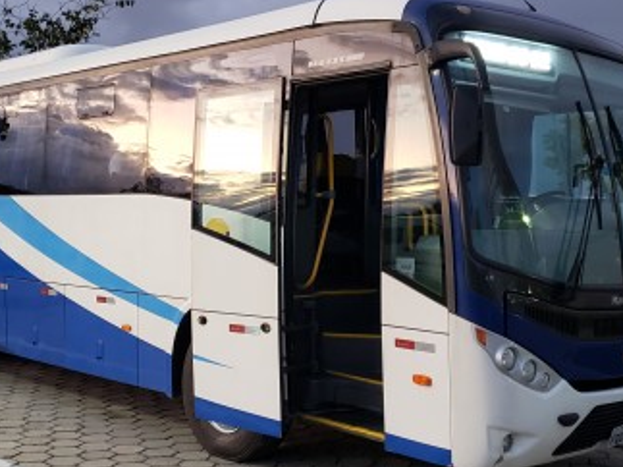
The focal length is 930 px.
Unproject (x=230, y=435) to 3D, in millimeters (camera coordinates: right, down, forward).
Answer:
(-569, 1413, 6555)

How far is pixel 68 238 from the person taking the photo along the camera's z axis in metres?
8.06

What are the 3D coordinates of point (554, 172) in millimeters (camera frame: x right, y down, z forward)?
(1424, -357, 5443)

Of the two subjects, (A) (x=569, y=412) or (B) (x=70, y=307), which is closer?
(A) (x=569, y=412)

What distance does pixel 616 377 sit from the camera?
540cm

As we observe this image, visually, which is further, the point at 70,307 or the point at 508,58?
the point at 70,307

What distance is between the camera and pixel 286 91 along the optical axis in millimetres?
6052

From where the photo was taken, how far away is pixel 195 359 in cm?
655

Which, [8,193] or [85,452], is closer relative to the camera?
[85,452]

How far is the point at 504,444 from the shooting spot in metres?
4.97

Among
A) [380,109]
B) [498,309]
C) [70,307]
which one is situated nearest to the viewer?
[498,309]

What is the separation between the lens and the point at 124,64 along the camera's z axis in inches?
302

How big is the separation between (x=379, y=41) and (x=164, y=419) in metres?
4.04

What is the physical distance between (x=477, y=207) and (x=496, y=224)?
0.15 meters

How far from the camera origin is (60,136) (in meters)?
8.33

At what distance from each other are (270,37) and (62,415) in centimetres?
399

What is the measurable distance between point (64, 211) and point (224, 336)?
255cm

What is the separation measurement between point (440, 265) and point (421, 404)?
0.79 metres

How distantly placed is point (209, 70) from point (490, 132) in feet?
7.87

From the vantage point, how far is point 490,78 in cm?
535

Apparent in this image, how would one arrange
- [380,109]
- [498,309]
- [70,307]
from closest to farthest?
[498,309] → [380,109] → [70,307]

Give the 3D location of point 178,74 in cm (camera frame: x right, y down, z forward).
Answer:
(-102, -121, 704)

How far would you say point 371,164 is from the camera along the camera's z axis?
20.5 feet
